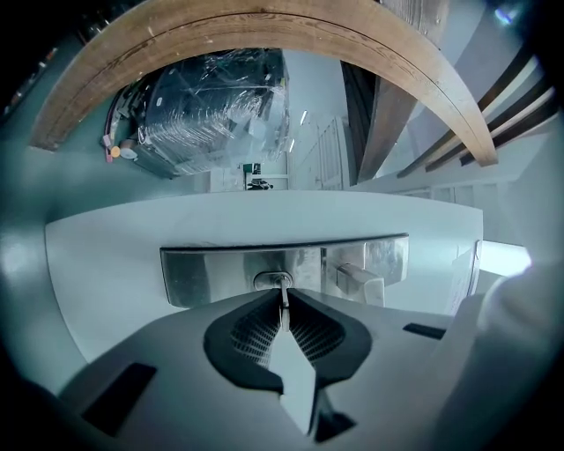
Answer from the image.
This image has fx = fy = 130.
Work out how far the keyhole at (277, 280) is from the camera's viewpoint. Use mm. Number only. 131
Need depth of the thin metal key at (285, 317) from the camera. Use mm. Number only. 94
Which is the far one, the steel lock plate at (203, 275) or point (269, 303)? steel lock plate at (203, 275)
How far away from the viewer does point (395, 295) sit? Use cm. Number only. 17.1
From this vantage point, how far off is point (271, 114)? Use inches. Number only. 21.1
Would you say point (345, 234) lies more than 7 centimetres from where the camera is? Yes.
